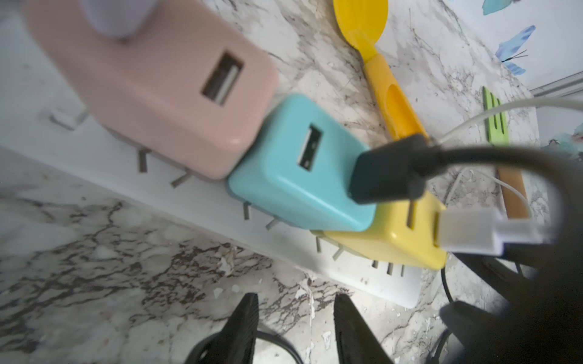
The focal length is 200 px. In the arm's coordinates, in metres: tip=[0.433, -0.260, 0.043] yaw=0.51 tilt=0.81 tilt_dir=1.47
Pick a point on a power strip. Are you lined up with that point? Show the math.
Power strip: at (204, 208)
Where the gripper would land if it went straight down: (269, 285)
Offset right in the picture ≈ -0.041 m
Offset up in the picture ≈ 0.039 m
Picture right, in the arm's axes = (cos(yaw), sin(yaw)) = (cos(0.51), sin(0.51)) = (0.873, 0.488)
Picture up, in the arm's axes = (-sin(yaw), cos(yaw)) = (-0.488, 0.873)
Move = offset right · picture right + offset up · picture up = -0.041 · (0.873, 0.488) + 0.039 · (-0.488, 0.873) = (-0.055, 0.014) m
New position = tip + move = (0.433, -0.260) + (-0.055, 0.014) = (0.378, -0.246) m
Length of the move = √((-0.055)² + 0.014²) = 0.057 m
Lined up (within 0.02 m)? 0.057 ≥ 0.02, so no
